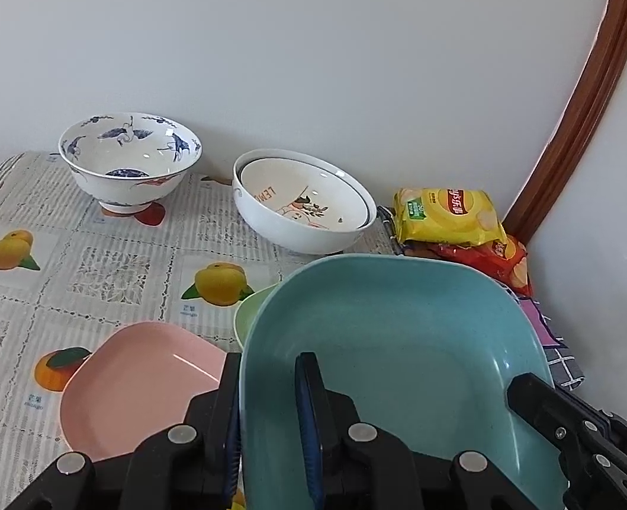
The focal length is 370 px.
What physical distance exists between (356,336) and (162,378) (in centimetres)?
19.8

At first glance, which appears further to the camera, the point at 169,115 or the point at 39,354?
the point at 169,115

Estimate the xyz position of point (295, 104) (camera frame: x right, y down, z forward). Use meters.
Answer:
(-0.022, -0.226, 0.515)

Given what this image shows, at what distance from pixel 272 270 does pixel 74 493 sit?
371 mm

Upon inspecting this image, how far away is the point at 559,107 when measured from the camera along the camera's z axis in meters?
0.590

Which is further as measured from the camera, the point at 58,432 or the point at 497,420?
the point at 58,432

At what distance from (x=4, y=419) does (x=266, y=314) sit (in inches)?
9.99

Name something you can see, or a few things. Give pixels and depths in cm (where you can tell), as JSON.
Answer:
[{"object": "large teal plate", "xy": [394, 334], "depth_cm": 15.0}, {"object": "blue-and-white crane bowl", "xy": [131, 168]}, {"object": "pink plate", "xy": [140, 388], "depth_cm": 25.3}]

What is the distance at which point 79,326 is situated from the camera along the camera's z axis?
0.276 metres

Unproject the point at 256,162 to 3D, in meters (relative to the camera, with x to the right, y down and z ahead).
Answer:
(-0.079, -0.130, 0.499)

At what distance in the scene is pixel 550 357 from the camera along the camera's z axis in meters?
0.452

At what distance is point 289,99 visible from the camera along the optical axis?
0.509 metres

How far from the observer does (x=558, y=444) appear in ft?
0.351

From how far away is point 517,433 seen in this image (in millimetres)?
136

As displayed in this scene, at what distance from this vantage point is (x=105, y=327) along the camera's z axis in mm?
288

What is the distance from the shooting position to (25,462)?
0.561 ft

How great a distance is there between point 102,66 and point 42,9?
14.3 cm

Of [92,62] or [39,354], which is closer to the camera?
[39,354]
